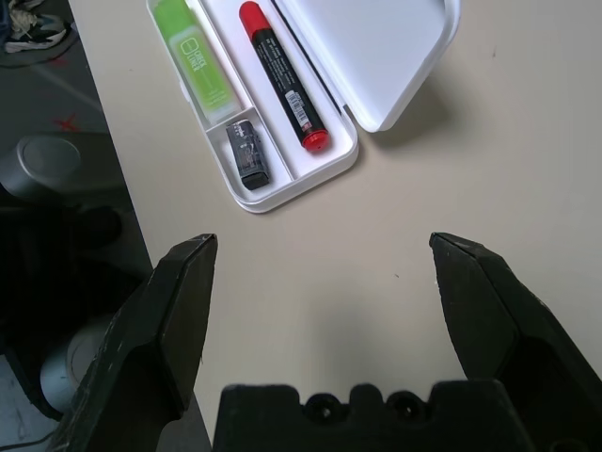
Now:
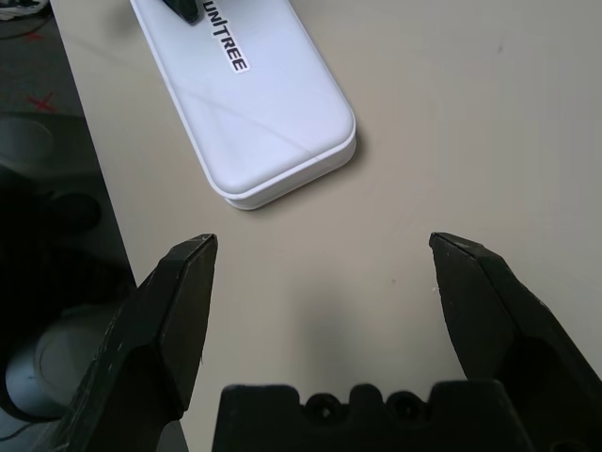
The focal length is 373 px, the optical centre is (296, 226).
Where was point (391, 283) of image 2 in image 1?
[395, 279]
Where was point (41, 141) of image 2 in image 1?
[69, 158]
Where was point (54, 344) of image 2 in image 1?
[83, 346]
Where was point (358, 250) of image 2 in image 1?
[363, 248]
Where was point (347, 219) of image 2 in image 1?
[352, 220]
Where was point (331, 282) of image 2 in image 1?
[338, 279]
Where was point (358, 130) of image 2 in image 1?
[360, 138]
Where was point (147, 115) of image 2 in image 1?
[166, 129]
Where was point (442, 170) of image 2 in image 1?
[441, 171]
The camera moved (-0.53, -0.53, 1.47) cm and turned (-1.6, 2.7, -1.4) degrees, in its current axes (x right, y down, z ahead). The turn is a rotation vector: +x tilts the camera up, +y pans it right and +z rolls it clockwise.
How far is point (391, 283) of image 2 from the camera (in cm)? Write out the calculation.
In image 1: (395, 279)
Lens distortion: small
Without the rotation = (395, 279) rotated by (1.6, -2.7, 1.4) degrees = (375, 270)
Parallax in x = 375 - 391 = -16 px
Pixels from centre = 375 - 296 = 79 px
Depth = (focal length * move right - pixels from centre * move ahead) / parallax = (373 * (-0.53) - 79 * 1.47) / (-16) = (-197.69 - 116.13) / (-16) = -313.82 / (-16) = 19.6 cm
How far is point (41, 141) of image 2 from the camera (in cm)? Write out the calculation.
In image 1: (69, 158)
Lens distortion: small
Without the rotation = (69, 158) rotated by (1.6, -2.7, 1.4) degrees = (45, 139)
Parallax in x = 45 - 41 = 4 px, too small to triangulate
Estimated depth ≈ 38.9 cm
